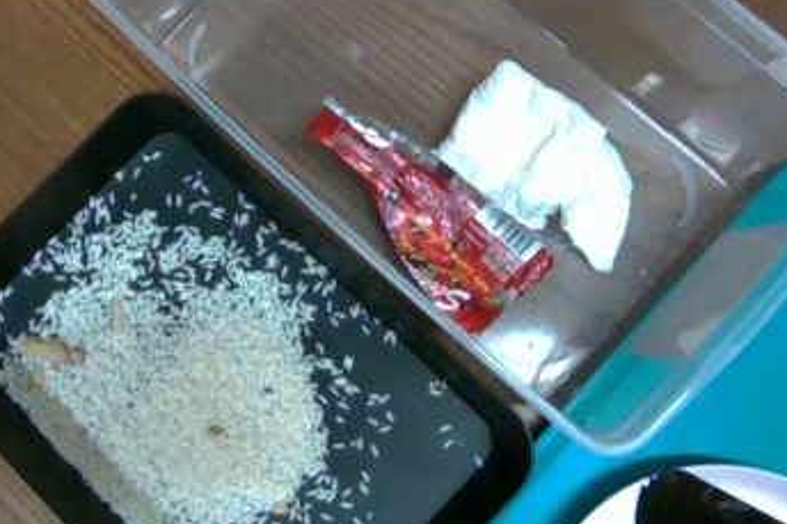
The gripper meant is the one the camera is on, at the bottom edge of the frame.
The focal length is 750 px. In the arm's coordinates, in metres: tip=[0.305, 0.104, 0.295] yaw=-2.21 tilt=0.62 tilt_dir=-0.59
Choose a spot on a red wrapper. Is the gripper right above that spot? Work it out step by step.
Red wrapper: pixel (479, 259)
Where the gripper would land: (300, 398)
Offset right in the picture ≈ 0.087 m
Offset up in the picture ≈ 0.069 m
Picture right, in the arm's axes = (cos(yaw), sin(yaw)) = (cos(-2.21), sin(-2.21)) = (-0.597, -0.803)
Picture up, in the arm's axes = (-sin(yaw), cos(yaw)) = (0.803, -0.597)
Move = offset right × picture right + offset up × picture up = 0.087 × (-0.597, -0.803) + 0.069 × (0.803, -0.597) = (0.003, -0.111) m
Target = tip + move = (0.305, 0.104) + (0.003, -0.111) = (0.308, -0.007) m
Length of the move = √(0.003² + (-0.111)²) = 0.111 m
Lined up (within 0.02 m)? 0.111 ≥ 0.02, so no
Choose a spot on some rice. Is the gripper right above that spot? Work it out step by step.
Rice: pixel (179, 417)
Where the gripper would land: (300, 398)
Offset right in the picture ≈ -0.064 m
Offset up in the picture ≈ -0.011 m
Picture right, in the arm's axes = (cos(yaw), sin(yaw)) = (cos(-2.21), sin(-2.21)) = (-0.597, -0.803)
Picture up, in the arm's axes = (-sin(yaw), cos(yaw)) = (0.803, -0.597)
Move = offset right × picture right + offset up × picture up = -0.064 × (-0.597, -0.803) + (-0.011) × (0.803, -0.597) = (0.029, 0.058) m
Target = tip + move = (0.305, 0.104) + (0.029, 0.058) = (0.334, 0.162) m
Length of the move = √(0.029² + 0.058²) = 0.065 m
Lined up (within 0.02 m)? 0.065 ≥ 0.02, so no
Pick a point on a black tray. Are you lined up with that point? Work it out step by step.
Black tray: pixel (428, 520)
Where the gripper would land: (300, 398)
Offset right in the picture ≈ 0.067 m
Offset up in the picture ≈ -0.061 m
Picture right, in the arm's axes = (cos(yaw), sin(yaw)) = (cos(-2.21), sin(-2.21)) = (-0.597, -0.803)
Picture up, in the arm's axes = (-sin(yaw), cos(yaw)) = (0.803, -0.597)
Move = offset right × picture right + offset up × picture up = 0.067 × (-0.597, -0.803) + (-0.061) × (0.803, -0.597) = (-0.089, -0.017) m
Target = tip + move = (0.305, 0.104) + (-0.089, -0.017) = (0.216, 0.087) m
Length of the move = √((-0.089)² + (-0.017)²) = 0.091 m
Lined up (within 0.02 m)? 0.091 ≥ 0.02, so no
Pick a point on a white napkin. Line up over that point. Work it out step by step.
White napkin: pixel (525, 147)
Where the gripper would land: (300, 398)
Offset right in the picture ≈ 0.112 m
Offset up in the picture ≈ 0.126 m
Picture right, in the arm's axes = (cos(yaw), sin(yaw)) = (cos(-2.21), sin(-2.21)) = (-0.597, -0.803)
Picture up, in the arm's axes = (-sin(yaw), cos(yaw)) = (0.803, -0.597)
Move = offset right × picture right + offset up × picture up = 0.112 × (-0.597, -0.803) + 0.126 × (0.803, -0.597) = (0.034, -0.165) m
Target = tip + move = (0.305, 0.104) + (0.034, -0.165) = (0.339, -0.061) m
Length of the move = √(0.034² + (-0.165)²) = 0.168 m
Lined up before moving (within 0.02 m)? 0.168 ≥ 0.02, so no
